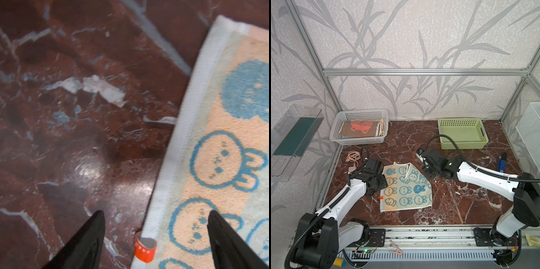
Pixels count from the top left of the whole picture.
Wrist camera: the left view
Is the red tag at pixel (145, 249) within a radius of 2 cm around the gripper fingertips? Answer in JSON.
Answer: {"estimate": false}
